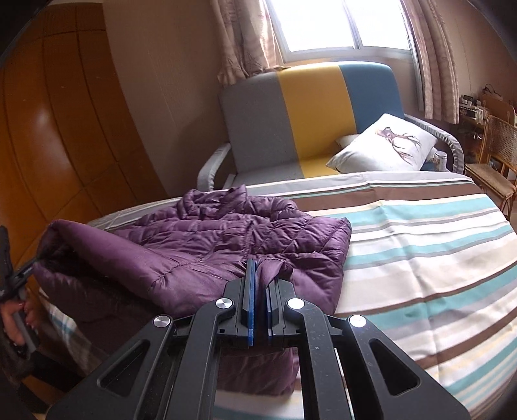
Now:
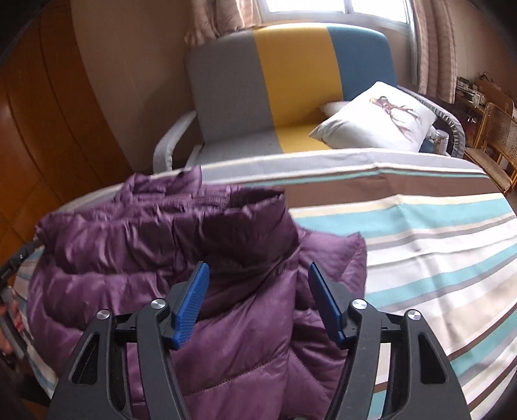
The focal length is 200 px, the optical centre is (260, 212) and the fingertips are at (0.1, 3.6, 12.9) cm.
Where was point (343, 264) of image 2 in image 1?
[333, 230]
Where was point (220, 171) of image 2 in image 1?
[257, 190]
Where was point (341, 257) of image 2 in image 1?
[332, 227]
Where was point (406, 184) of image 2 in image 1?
[389, 193]
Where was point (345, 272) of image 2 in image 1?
[335, 233]
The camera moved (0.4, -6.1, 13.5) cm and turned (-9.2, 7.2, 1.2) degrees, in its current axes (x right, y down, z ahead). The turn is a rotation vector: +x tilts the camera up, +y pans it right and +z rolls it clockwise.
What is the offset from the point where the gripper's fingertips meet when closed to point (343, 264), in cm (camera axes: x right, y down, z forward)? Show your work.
In image 1: (333, 230)
Lens distortion: small
Corrected for the turn = (333, 230) rotated by (9.2, -7.2, -1.2) degrees = (306, 196)
Disparity in y = 196 - 264 = -68 px
Pixels from centre = 196 - 212 = -16 px
Depth = (focal length * move down - pixels from centre * move ahead) / disparity = (200 * (-6.1) - (-16) * 13.5) / (-68) = (-1220 - (-216)) / (-68) = -1004 / (-68) = 14.8 cm
Right of the camera ~ 6.7 cm
Down from the camera ~ 4.2 cm
Offset = (right, down, depth) - fingertips = (6.7, 4.2, 14.8) - (0.1, 3.6, 12.9) = (6.6, 0.6, 1.9) cm
If I closed now, would that point be between the fingertips? no
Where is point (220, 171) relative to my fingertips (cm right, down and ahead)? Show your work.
In image 1: (257, 190)
Lens distortion: too large to triangulate
Estimated depth ~ 33.8 cm
Right of the camera ~ -6.9 cm
Down from the camera ~ -7.3 cm
Offset = (right, down, depth) - fingertips = (-6.9, -7.3, 33.8) - (0.1, 3.6, 12.9) = (-7.0, -10.9, 20.9) cm
If I closed now, would that point be between the fingertips? no
